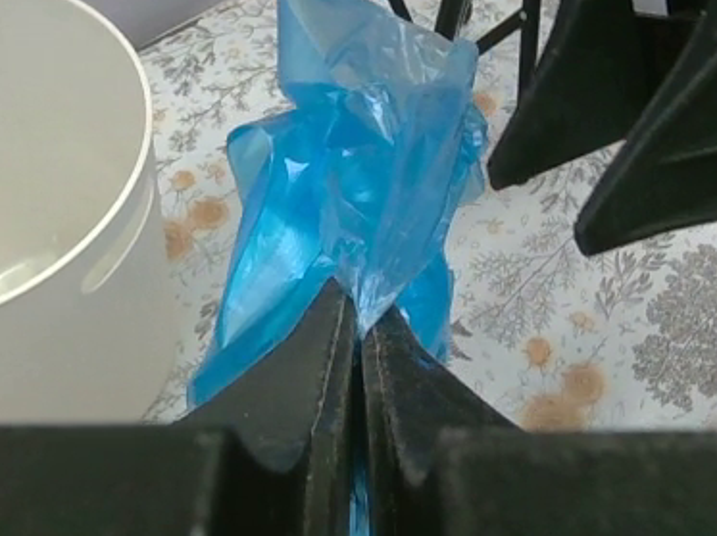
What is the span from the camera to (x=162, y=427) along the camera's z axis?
1.38 inches

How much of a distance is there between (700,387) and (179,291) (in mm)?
388

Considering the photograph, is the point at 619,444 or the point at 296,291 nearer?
the point at 619,444

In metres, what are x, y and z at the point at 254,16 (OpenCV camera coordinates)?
(-0.098, -0.237, 0.694)

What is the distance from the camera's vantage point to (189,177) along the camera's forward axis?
603 mm

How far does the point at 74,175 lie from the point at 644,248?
43.5cm

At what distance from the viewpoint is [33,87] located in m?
0.405

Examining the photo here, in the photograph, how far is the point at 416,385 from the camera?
0.093 m

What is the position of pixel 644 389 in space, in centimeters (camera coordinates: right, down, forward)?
(20.8, 8.7, 55.1)

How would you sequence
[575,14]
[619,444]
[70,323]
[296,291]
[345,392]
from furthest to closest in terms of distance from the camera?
[70,323] > [575,14] > [296,291] > [345,392] > [619,444]

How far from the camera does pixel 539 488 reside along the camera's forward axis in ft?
0.109

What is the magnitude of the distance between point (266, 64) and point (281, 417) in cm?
62.1

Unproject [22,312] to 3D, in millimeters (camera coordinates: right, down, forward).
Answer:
(-130, 17, 294)

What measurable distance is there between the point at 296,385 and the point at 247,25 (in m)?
0.649

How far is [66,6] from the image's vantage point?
355 millimetres

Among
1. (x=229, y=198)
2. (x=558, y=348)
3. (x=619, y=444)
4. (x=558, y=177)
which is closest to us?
(x=619, y=444)

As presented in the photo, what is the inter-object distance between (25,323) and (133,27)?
43.6cm

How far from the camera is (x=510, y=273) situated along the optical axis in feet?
1.925

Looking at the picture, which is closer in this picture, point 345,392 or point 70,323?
point 345,392

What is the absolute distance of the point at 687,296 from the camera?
59.1 cm

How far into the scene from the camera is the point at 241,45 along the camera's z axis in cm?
67.5

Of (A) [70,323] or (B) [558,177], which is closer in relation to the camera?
(A) [70,323]

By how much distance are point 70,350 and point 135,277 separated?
4.4 centimetres
